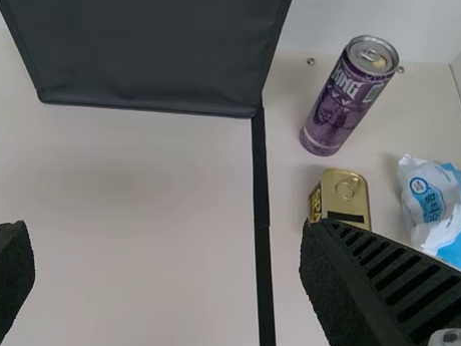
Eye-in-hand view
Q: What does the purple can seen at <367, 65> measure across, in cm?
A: 5.4 cm
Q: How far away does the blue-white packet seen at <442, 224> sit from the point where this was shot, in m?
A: 0.421 m
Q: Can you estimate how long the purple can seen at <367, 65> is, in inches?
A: 6.1 in
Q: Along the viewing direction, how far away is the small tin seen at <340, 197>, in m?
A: 0.448 m
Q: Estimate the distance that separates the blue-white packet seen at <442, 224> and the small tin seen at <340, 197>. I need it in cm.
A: 10.9 cm
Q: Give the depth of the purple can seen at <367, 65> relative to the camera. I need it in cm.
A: 39.2 cm
